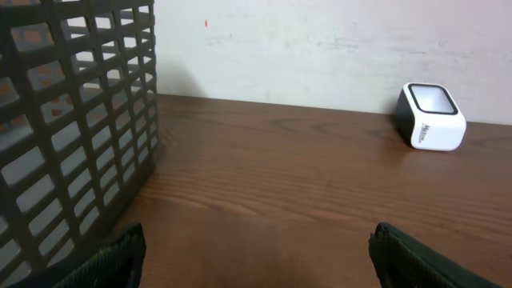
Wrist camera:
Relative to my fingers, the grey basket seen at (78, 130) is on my left.
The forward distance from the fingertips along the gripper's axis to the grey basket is one hundred twenty-six millimetres.
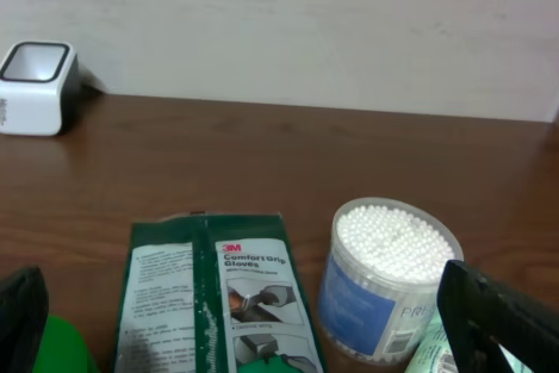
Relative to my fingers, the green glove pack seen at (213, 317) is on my left.
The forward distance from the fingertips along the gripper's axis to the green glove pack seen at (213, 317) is one hundred nineteen millimetres.
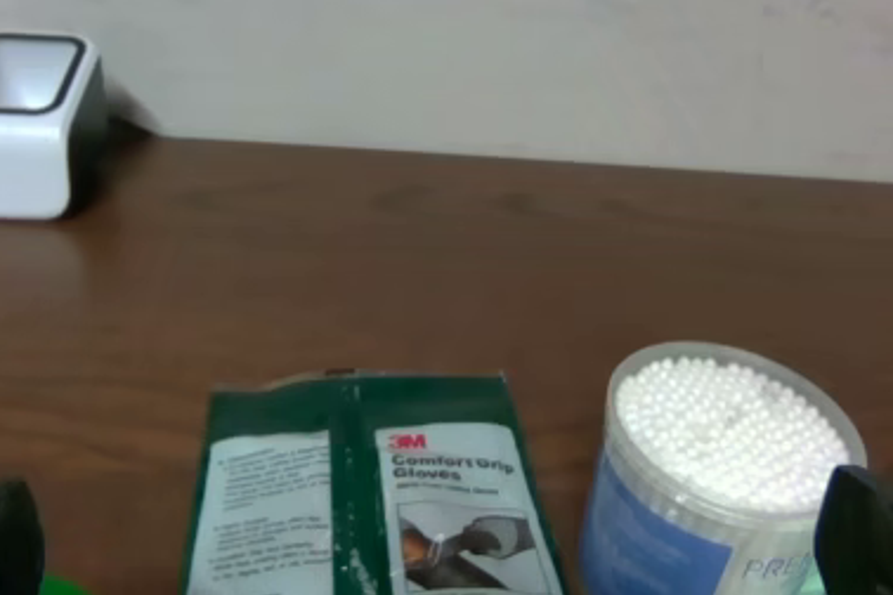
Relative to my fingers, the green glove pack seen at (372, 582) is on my left.
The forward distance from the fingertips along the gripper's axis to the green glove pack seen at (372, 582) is one hundred eighteen millimetres.
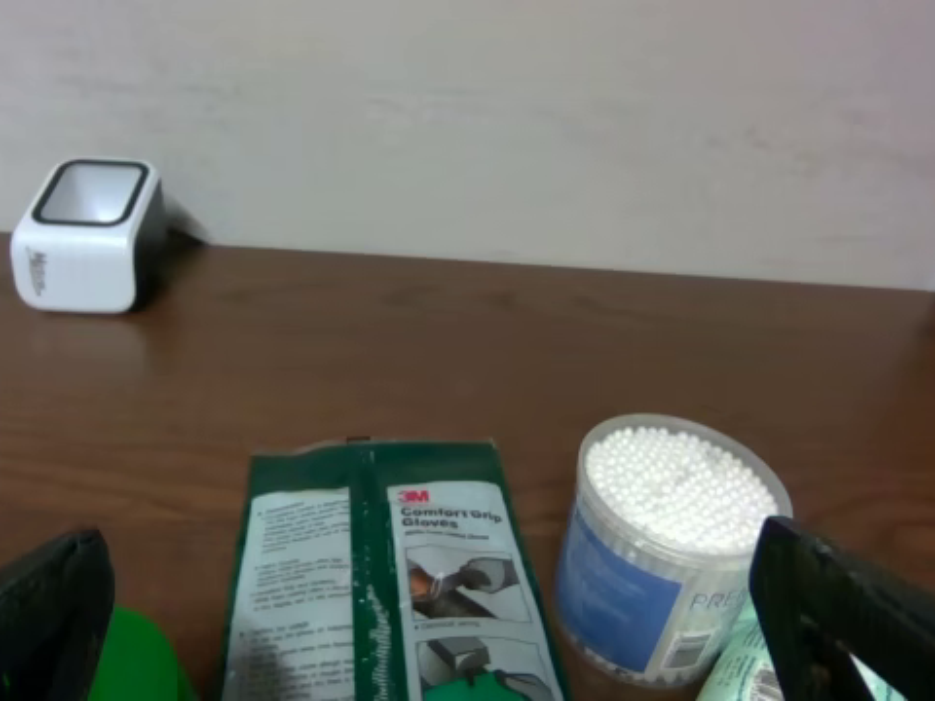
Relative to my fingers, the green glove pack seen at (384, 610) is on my left.
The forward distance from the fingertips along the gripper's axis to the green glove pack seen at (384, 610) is one hundred nineteen millimetres.
